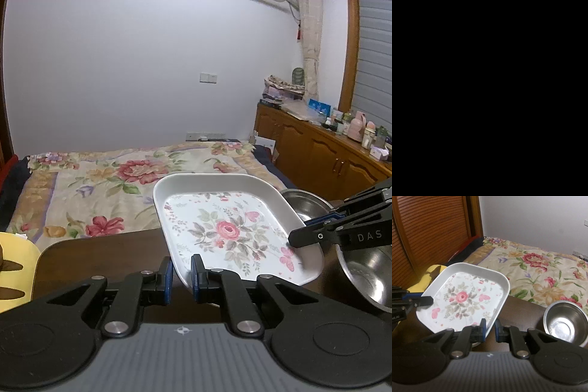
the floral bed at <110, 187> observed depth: 36.9 inches
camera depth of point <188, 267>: 6.5 inches
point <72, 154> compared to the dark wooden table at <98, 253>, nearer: the dark wooden table at <98, 253>
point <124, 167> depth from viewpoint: 43.8 inches
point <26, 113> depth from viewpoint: 57.5 inches
